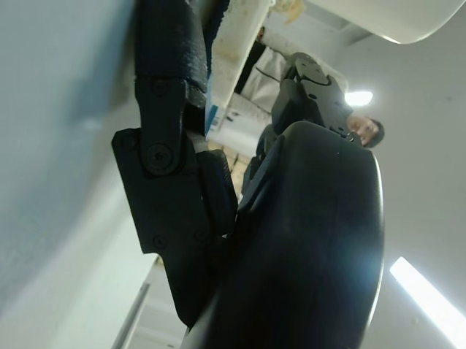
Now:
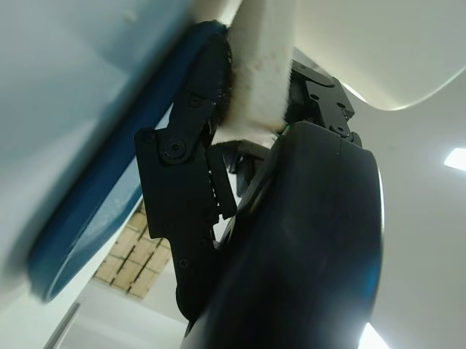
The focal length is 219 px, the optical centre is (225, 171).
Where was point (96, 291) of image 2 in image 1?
[161, 277]
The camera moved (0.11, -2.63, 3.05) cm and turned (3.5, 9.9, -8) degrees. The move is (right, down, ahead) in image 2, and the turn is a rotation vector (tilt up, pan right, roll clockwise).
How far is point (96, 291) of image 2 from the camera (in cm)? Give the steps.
Match in image 1: (161, 277)
Lens distortion: small
Without the rotation = (161, 277) rotated by (-3.5, -9.9, 8) degrees = (97, 289)
Shift in y = 289 - 291 = -2 px, too small to triangulate
Estimated depth ≈ 301.7 cm
